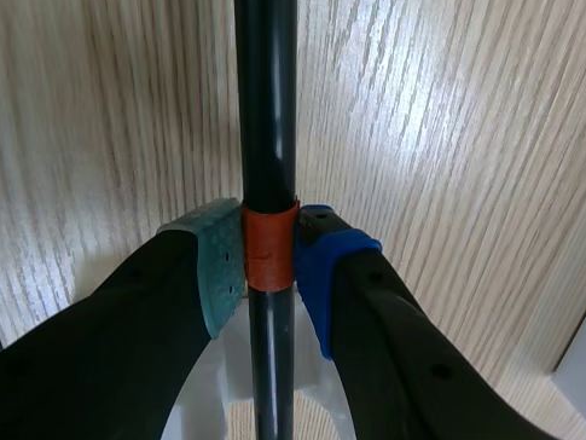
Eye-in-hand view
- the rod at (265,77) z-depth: 8.7 cm
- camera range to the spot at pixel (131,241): 13.2 cm
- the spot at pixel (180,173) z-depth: 12.4 cm
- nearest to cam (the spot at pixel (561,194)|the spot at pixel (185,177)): the spot at pixel (185,177)
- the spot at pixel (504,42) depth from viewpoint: 12.7 cm
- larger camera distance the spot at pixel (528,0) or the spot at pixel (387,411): the spot at pixel (528,0)
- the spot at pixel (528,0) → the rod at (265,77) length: 8.4 cm
